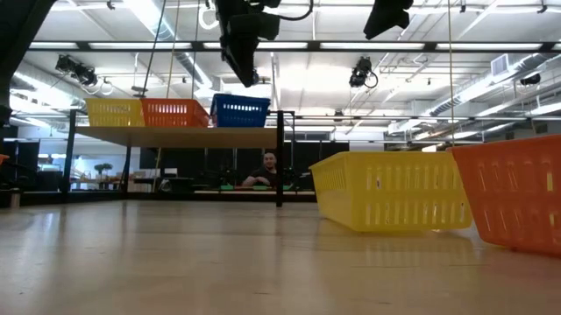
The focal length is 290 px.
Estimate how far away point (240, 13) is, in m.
0.450
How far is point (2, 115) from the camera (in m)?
0.411
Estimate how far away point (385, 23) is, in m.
0.579
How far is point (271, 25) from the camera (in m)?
0.532
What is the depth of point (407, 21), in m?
0.602
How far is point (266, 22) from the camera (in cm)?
52.9
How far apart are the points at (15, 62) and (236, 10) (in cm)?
34.4
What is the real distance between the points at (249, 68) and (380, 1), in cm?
28.3
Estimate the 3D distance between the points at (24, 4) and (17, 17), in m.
0.022
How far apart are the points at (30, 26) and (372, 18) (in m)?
0.565
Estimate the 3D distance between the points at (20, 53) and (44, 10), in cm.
7.4
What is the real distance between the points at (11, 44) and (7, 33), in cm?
1.4
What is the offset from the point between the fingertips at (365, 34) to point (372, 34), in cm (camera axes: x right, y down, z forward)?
1.6, -0.2, 0.5
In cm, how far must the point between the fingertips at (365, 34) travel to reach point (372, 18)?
3.3
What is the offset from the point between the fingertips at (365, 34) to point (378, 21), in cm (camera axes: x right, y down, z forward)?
1.4, -1.2, -3.1
